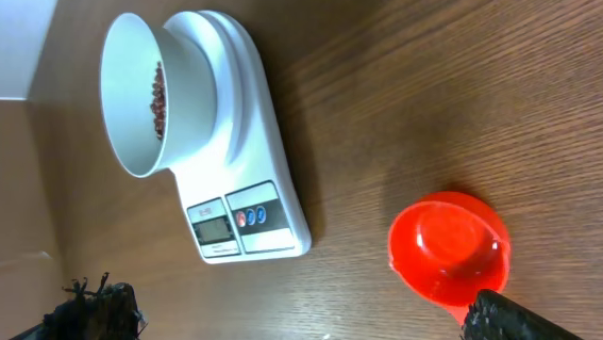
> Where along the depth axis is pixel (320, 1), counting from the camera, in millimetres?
240 millimetres
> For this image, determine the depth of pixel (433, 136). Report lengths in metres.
0.196 metres
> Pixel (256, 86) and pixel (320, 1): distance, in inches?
2.9 inches
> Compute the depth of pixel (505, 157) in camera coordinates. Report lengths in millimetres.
172 millimetres
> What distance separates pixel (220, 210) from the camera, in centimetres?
31.7 centimetres
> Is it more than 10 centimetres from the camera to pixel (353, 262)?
Yes
